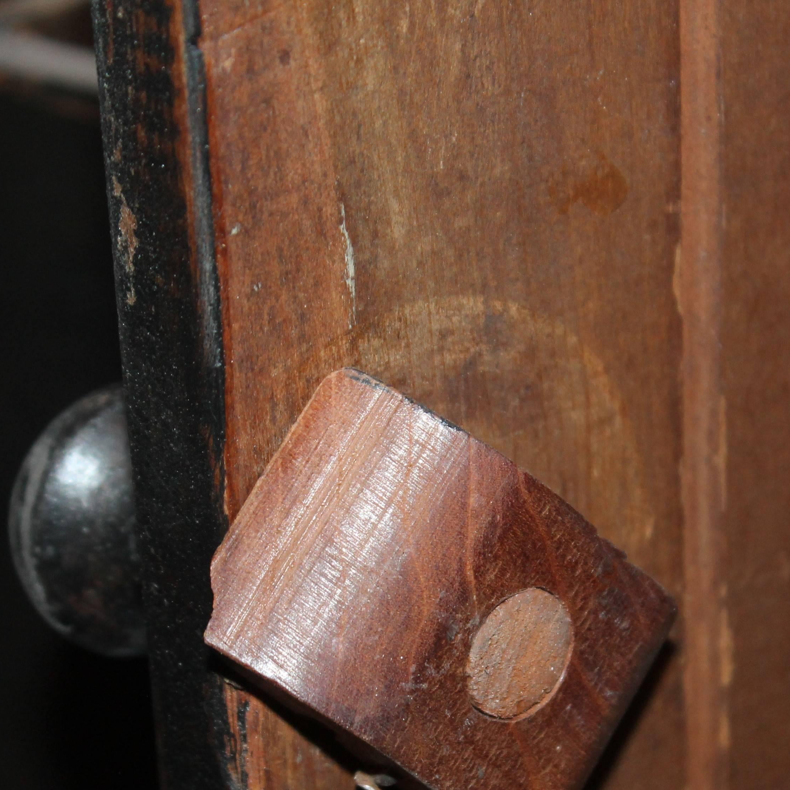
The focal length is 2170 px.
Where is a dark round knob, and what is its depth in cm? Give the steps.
Location: (80, 527)
Opposite edges: (73, 404), (90, 649)
Apparent size = sqrt((90 - 73)^2 + (649 - 404)^2) = 246 px
Actual size: about 3.3 cm
Depth = focal length * actual size / apparent size = 2170 * 3.3 / 246 = 29.1 cm
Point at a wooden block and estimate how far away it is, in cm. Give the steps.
Location: (435, 611)
Opposite edges: (274, 458), (592, 764)
Apparent size = sqrt((592 - 274)^2 + (764 - 458)^2) = 441 px
Actual size: about 5.0 cm
Depth = focal length * actual size / apparent size = 2170 * 5.0 / 441 = 24.6 cm
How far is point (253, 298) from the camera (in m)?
0.24
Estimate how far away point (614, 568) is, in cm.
26.1
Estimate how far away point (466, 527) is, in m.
0.25
